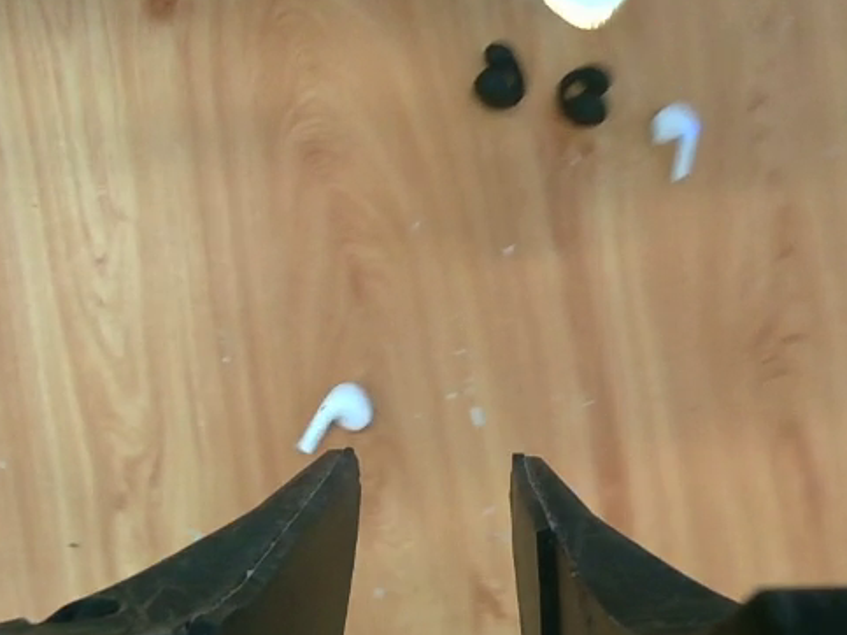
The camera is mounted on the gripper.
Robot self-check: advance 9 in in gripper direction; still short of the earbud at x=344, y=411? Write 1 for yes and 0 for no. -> 0
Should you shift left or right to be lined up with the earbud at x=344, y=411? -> left
